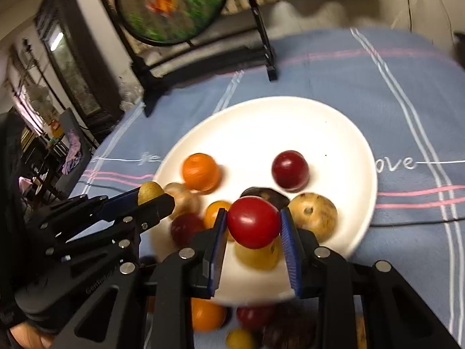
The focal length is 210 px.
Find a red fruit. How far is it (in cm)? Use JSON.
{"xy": [253, 220], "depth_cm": 10.6}
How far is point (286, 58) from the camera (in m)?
0.427
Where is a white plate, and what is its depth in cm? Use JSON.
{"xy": [244, 137], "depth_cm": 28.0}
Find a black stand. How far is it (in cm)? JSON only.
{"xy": [240, 57], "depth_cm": 42.5}
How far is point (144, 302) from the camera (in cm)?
5.6
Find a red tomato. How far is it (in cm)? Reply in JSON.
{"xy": [253, 317], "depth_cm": 12.4}
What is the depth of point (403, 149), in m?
0.191
